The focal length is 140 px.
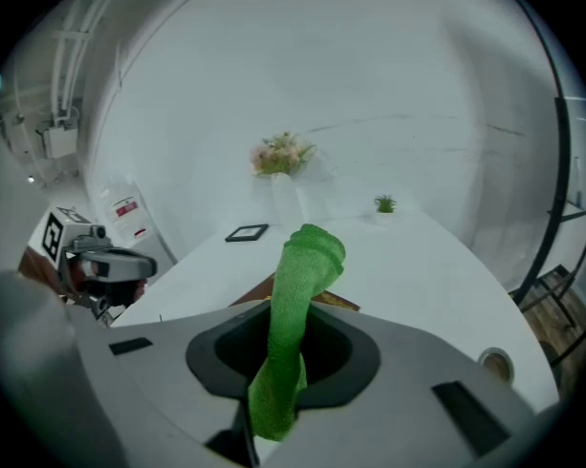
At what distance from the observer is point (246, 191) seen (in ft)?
1.818

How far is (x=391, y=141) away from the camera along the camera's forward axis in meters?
0.350

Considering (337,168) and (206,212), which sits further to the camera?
(206,212)

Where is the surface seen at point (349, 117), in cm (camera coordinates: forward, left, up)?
(34.9, -17.4, 35.0)

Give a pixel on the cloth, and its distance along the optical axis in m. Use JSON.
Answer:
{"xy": [294, 302], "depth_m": 0.078}

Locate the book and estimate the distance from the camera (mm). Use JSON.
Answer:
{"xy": [336, 302], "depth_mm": 175}

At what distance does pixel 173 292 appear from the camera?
333 millimetres

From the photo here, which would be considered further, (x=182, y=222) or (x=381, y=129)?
(x=182, y=222)

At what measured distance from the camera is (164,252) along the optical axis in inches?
38.23

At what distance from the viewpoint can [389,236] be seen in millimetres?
350

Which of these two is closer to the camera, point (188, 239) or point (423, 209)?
point (423, 209)

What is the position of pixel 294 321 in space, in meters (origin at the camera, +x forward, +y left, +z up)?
(0.076, -0.001, -0.050)

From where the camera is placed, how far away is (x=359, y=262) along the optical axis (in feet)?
0.999

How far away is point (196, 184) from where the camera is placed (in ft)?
1.962

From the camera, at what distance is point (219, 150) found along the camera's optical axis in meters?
0.491

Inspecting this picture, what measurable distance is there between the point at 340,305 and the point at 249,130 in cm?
56.9

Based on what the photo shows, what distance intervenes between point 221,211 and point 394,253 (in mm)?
685

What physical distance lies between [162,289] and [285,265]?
51.7 cm

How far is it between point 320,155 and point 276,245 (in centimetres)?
32.6
